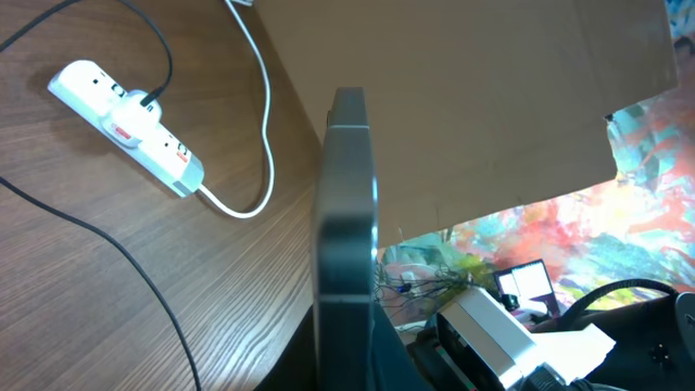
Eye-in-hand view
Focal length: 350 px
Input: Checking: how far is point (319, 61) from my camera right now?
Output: That's 88.8cm.
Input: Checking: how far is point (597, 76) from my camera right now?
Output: That's 74.1cm.
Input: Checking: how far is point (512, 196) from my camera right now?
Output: That's 87.7cm.
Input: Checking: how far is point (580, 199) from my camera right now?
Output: That's 210.0cm.
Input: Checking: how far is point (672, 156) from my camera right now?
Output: That's 187.7cm.
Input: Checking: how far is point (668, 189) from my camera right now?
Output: That's 193.7cm.
